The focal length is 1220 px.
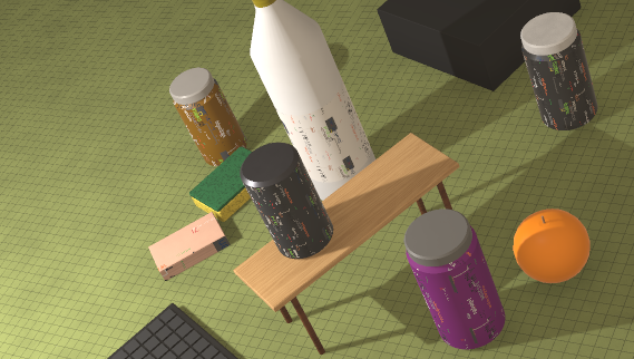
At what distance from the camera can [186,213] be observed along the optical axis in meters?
1.627

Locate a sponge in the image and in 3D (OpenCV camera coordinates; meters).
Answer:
(223, 187), at (-0.123, 0.011, 1.597)

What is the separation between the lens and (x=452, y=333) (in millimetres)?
1290

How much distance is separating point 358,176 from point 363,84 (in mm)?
330

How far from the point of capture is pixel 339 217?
1355 millimetres

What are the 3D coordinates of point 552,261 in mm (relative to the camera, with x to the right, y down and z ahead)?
(247, 86, 1287)

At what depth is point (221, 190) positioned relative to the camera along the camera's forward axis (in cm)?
159.5

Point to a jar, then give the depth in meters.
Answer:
[558, 71], 1.425 meters

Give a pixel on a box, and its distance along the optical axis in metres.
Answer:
[476,8], 1.598 metres

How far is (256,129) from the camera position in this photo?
1704 millimetres

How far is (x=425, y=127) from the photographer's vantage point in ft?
5.210

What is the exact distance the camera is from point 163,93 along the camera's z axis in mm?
1845

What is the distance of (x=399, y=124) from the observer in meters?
1.610

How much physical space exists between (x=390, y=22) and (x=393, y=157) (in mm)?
333

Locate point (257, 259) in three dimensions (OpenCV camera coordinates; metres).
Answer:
(-0.066, 0.089, 1.352)

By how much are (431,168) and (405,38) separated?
35.7 centimetres
